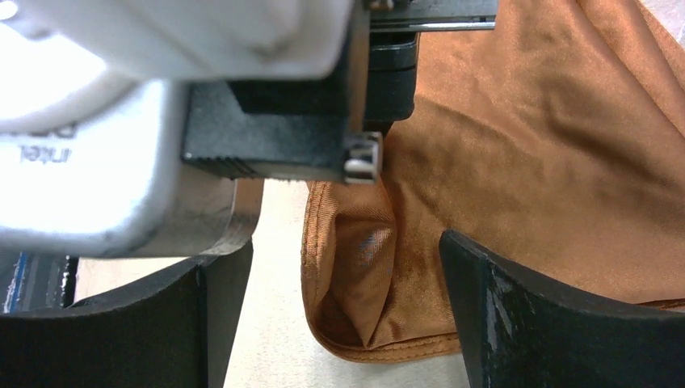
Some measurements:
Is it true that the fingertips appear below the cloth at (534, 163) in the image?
Yes.
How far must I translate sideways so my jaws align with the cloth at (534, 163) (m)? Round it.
The lateral shift required before the jaws line up with the cloth at (534, 163) is 0.09 m to the right.
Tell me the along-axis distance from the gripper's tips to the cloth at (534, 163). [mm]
The axial distance from the jaws to the cloth at (534, 163) is 38 mm.
